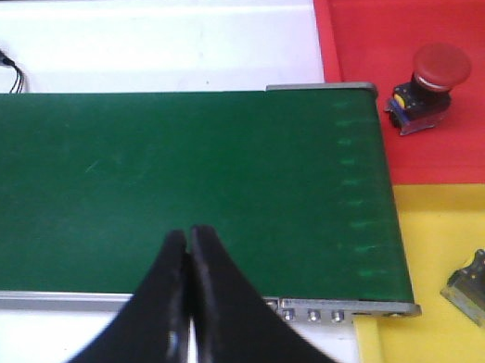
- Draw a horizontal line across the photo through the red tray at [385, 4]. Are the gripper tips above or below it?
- Below.
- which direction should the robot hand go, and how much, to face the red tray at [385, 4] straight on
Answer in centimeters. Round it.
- 19 cm right, 4 cm up.
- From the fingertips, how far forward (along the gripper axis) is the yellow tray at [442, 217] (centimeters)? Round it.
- 19 cm.
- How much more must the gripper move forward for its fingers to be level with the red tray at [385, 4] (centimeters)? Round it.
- 36 cm.
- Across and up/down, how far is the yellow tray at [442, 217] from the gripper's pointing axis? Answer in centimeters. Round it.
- 19 cm right, 10 cm down.
